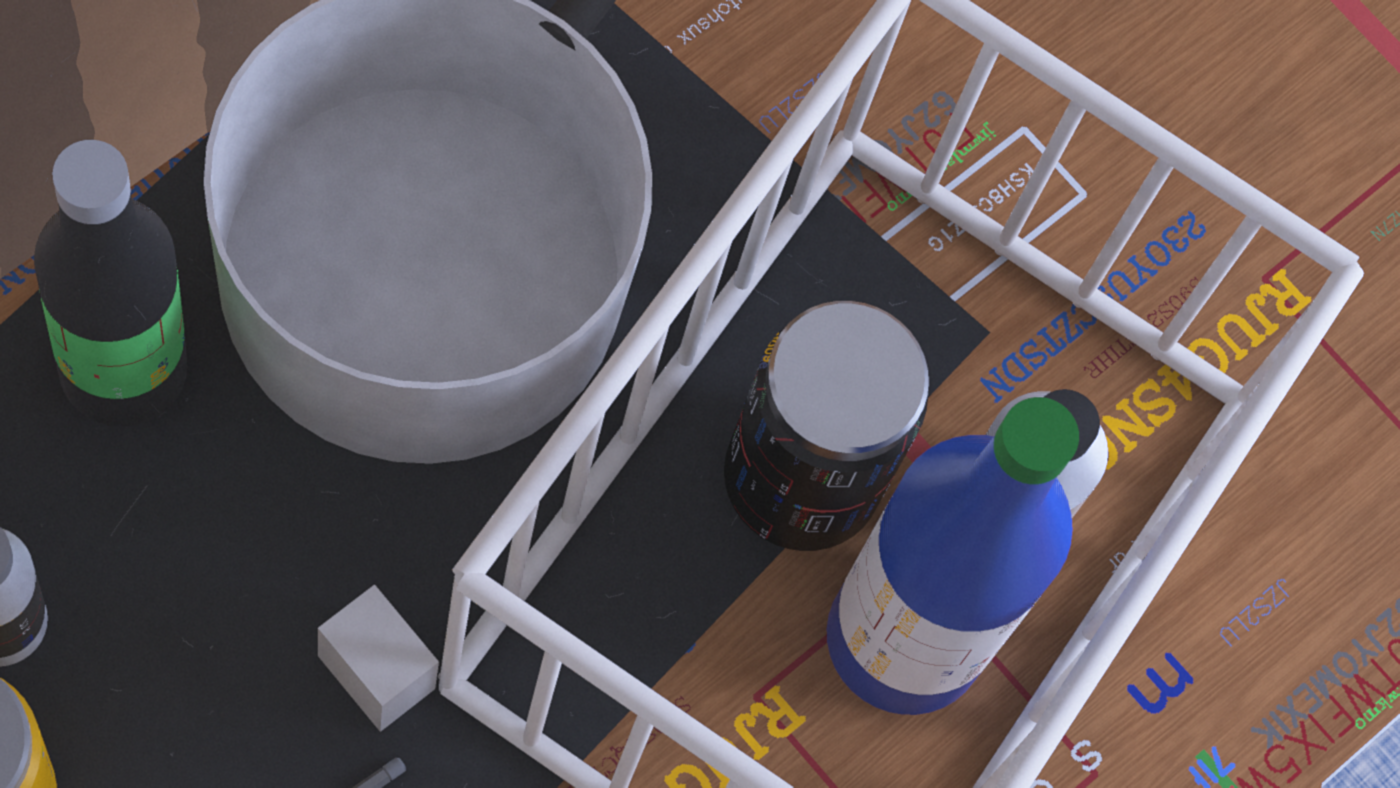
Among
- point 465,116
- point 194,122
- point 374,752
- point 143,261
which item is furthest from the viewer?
point 194,122

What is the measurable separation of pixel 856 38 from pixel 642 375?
0.18 metres

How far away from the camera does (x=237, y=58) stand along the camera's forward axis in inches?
86.76

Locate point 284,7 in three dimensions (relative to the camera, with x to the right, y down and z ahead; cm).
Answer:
(-28.2, -26.2, 219.0)

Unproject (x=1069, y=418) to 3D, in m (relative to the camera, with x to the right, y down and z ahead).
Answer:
(0.142, 0.009, 1.240)

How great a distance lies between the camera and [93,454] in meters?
1.50

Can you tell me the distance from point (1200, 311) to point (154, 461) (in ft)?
1.68

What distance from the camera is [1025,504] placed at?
50.10 inches

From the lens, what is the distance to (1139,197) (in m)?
1.46

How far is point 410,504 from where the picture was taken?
1513 millimetres

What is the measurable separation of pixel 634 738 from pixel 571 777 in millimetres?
130

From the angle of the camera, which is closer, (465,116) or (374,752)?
(374,752)

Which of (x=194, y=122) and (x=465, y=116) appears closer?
(x=465, y=116)

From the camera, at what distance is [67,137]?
6.915 ft

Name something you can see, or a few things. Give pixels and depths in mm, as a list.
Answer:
- pot (426, 218): 1557 mm
- jar (826, 425): 1392 mm

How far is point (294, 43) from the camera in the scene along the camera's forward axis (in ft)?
4.86

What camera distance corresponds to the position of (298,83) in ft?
4.99

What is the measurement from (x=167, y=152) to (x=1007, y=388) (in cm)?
87.6
